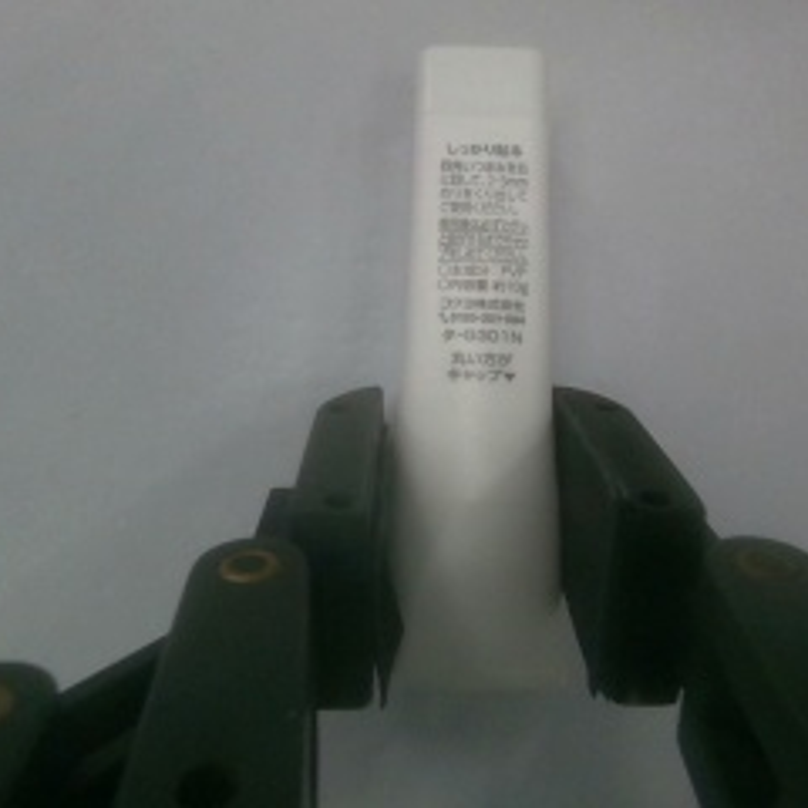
Sanity check: how long is the white glue stick really, in centimeters? A rough figure will do. Use a full sentence.
Answer:
In the real world, the longest dimension of the white glue stick is about 9 centimeters.
How much is the width of the white glue stick, in centimeters? A rough figure will do. Use a full sentence.
Answer:
Side to side, the width of the white glue stick is about 2 centimeters.
